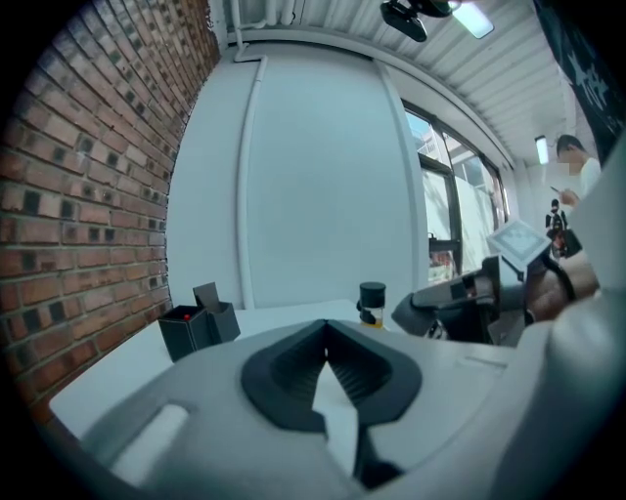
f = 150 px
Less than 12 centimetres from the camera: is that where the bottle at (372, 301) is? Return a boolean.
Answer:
False
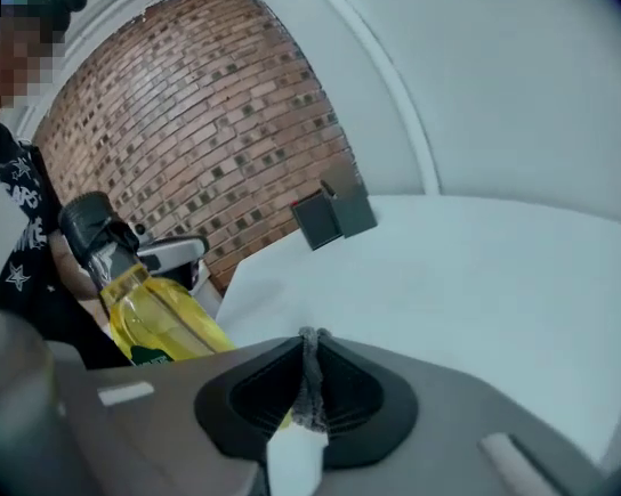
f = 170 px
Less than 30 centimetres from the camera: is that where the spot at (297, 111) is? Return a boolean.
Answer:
False
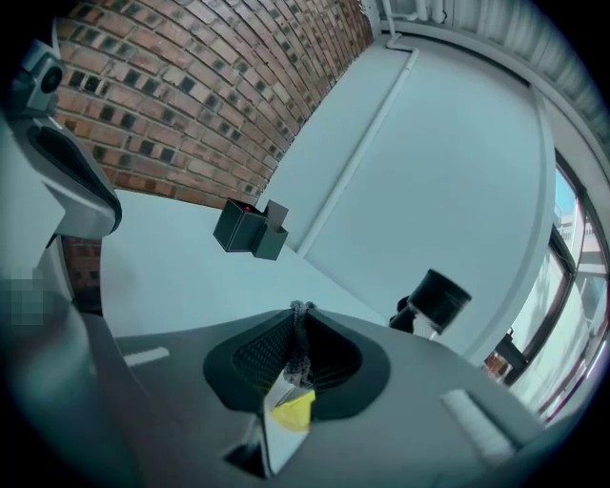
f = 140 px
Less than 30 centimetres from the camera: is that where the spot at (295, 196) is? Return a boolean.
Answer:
False
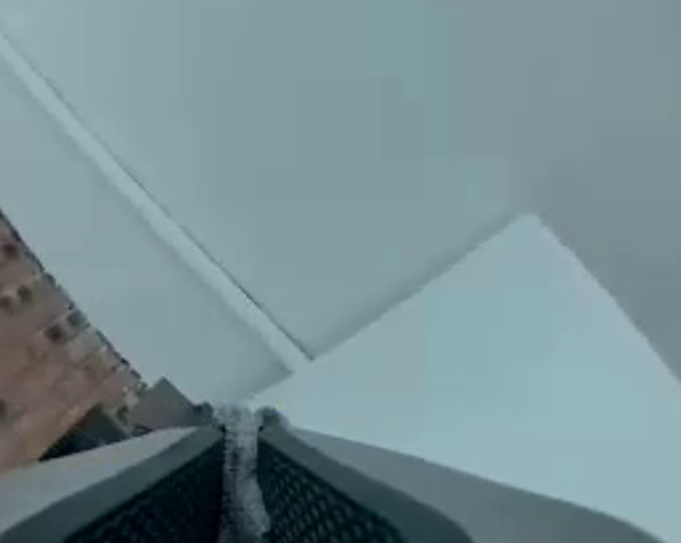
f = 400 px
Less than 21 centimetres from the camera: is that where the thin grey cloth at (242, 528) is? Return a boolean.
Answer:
True
